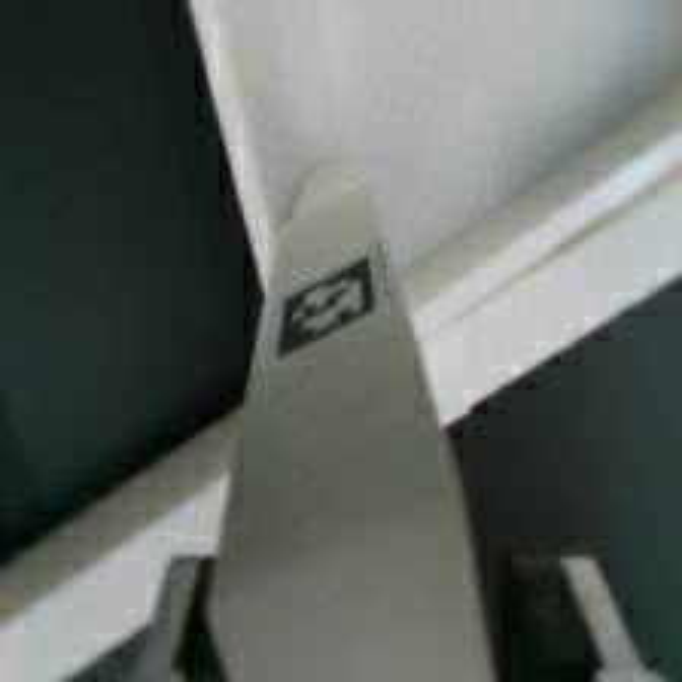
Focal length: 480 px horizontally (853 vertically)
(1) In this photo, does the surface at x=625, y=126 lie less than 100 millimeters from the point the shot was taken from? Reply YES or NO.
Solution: NO.
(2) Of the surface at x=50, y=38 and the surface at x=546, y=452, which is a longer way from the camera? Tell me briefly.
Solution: The surface at x=546, y=452, I'd say.
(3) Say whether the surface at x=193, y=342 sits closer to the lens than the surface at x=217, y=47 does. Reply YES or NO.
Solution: NO.
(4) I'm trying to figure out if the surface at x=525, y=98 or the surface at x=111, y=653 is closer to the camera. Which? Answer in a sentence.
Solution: The surface at x=525, y=98 is closer to the camera.
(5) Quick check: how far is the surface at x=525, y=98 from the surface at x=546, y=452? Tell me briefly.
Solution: Just about 92 millimeters.
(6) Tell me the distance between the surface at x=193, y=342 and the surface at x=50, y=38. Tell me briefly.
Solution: approx 76 millimeters
